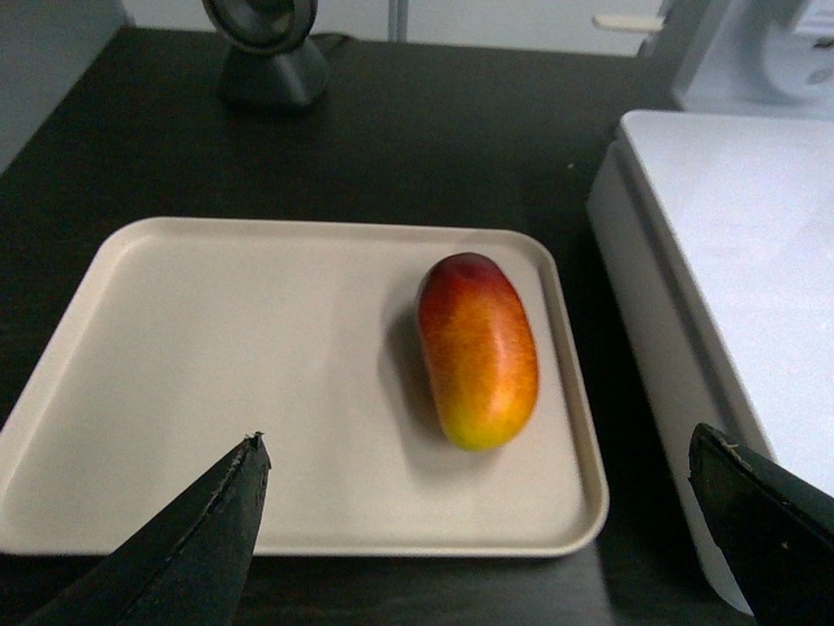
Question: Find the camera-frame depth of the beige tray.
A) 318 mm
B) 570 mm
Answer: A

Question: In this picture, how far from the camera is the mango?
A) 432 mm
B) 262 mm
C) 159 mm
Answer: B

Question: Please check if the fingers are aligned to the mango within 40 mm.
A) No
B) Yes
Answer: A

